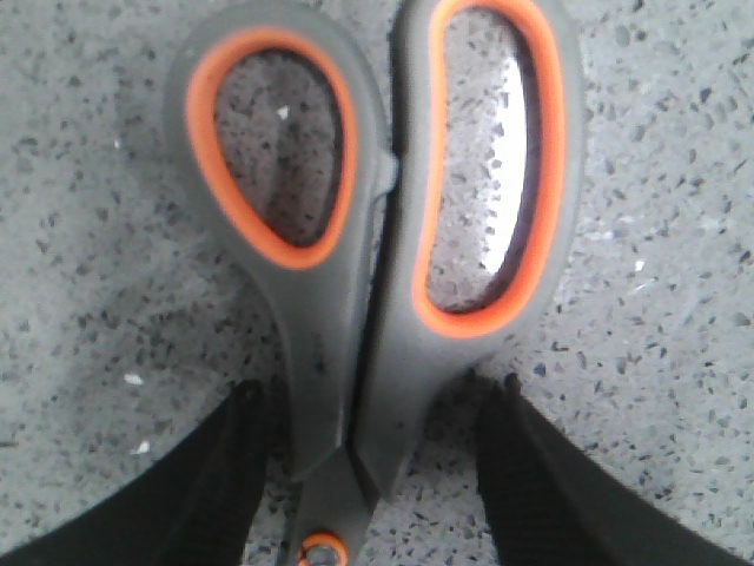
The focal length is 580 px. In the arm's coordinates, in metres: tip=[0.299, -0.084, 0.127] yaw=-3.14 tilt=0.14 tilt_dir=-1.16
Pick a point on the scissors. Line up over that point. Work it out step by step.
Scissors: at (372, 356)
Where the gripper would land: (375, 424)
Error right in the picture ≈ -0.001 m
Error up in the picture ≈ 0.014 m
Picture right, in the arm's axes = (cos(yaw), sin(yaw)) = (cos(-3.14), sin(-3.14)) = (-1.000, -0.002)
Picture up, in the arm's axes = (-sin(yaw), cos(yaw)) = (0.002, -1.000)
Move = error right · picture right + error up · picture up = -0.001 · (-1.000, -0.002) + 0.014 · (0.002, -1.000) = (0.001, -0.014) m
Goal = tip + move = (0.299, -0.084) + (0.001, -0.014) = (0.300, -0.098) m
Length of the move = √(0.001² + (-0.014)²) = 0.014 m
Lined up before the move (within 0.02 m)? 0.014 < 0.02, so yes
